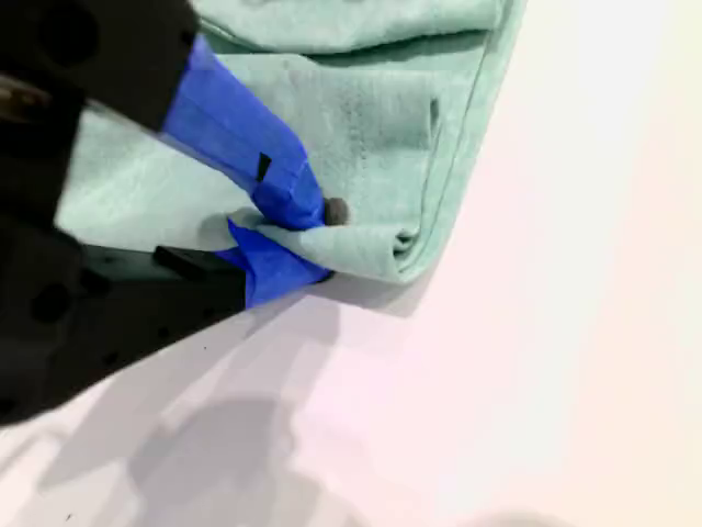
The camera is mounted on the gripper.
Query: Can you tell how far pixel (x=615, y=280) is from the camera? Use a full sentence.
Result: Seen from the camera, pixel (x=615, y=280) lies at a depth of 0.118 meters.
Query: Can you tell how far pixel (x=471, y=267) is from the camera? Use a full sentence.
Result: Seen from the camera, pixel (x=471, y=267) lies at a depth of 0.133 meters.
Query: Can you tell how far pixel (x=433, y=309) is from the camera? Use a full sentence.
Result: Seen from the camera, pixel (x=433, y=309) lies at a depth of 0.132 meters.
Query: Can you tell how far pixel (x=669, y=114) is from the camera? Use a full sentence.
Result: Seen from the camera, pixel (x=669, y=114) lies at a depth of 0.128 meters.
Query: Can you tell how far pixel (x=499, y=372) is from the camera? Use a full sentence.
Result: Seen from the camera, pixel (x=499, y=372) lies at a depth of 0.120 meters.
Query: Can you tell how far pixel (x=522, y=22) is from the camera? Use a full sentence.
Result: Seen from the camera, pixel (x=522, y=22) lies at a depth of 0.155 meters.
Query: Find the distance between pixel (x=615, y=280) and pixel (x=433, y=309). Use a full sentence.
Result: A straight line from pixel (x=615, y=280) to pixel (x=433, y=309) would be 0.046 meters long.
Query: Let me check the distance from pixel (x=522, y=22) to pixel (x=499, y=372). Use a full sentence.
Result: The segment joining pixel (x=522, y=22) and pixel (x=499, y=372) has a length of 0.121 meters.
